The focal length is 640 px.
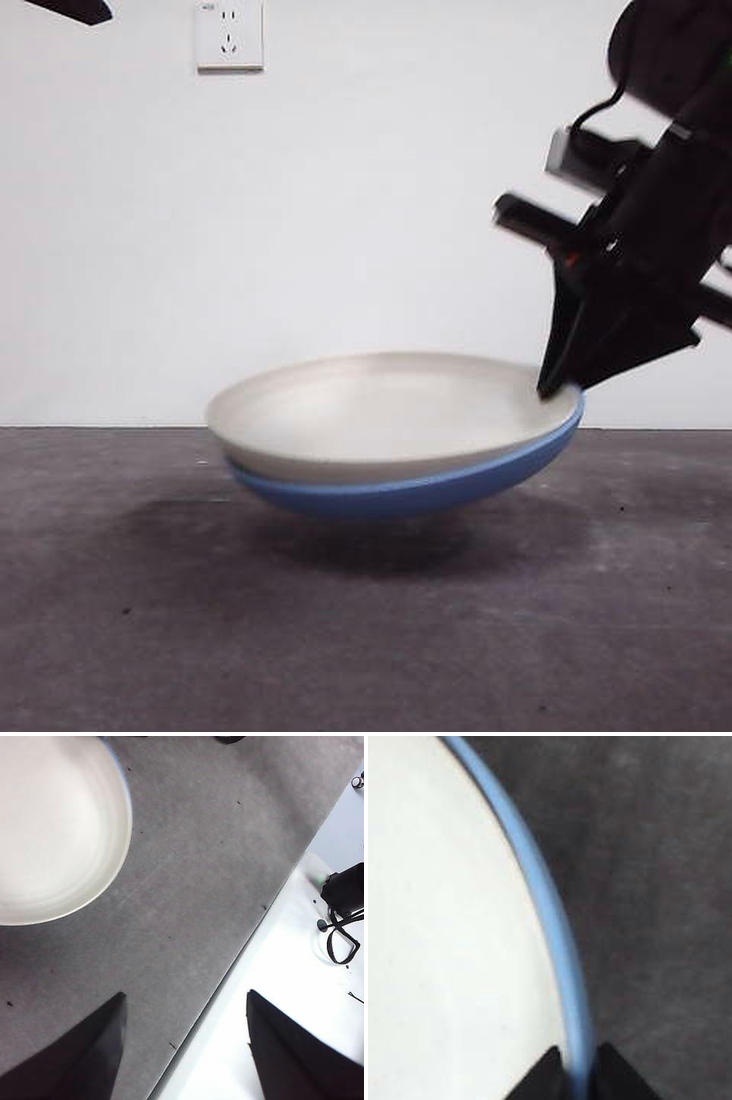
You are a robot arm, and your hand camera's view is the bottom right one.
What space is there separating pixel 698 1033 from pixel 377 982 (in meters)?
0.097

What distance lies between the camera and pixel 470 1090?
13.4 centimetres

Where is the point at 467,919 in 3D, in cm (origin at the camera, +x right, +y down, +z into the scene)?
(-1.7, 0.0, 13.0)

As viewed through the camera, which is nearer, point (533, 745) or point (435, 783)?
point (435, 783)

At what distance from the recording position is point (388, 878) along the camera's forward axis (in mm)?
139

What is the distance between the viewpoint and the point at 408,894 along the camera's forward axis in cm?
13.7

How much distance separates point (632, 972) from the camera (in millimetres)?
200

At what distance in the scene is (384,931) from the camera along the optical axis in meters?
0.141

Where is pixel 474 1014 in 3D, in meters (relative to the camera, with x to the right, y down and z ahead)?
(-0.016, 0.020, 0.132)

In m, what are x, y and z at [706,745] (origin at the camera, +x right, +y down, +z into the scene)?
(0.051, -0.057, 0.207)

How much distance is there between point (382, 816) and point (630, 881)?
3.71 inches

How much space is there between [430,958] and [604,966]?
8.1 cm

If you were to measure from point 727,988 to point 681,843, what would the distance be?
48 mm

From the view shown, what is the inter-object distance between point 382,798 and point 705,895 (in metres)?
0.105

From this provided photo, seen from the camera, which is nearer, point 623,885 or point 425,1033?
point 425,1033

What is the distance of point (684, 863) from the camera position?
0.662ft

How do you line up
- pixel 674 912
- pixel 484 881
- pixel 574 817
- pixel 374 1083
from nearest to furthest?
1. pixel 484 881
2. pixel 374 1083
3. pixel 674 912
4. pixel 574 817

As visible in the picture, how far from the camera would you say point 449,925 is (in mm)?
132

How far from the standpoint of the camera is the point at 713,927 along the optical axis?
0.636ft

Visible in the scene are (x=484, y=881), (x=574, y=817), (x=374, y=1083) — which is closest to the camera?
(x=484, y=881)

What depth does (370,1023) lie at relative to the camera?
0.473 ft

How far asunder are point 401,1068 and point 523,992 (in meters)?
0.038
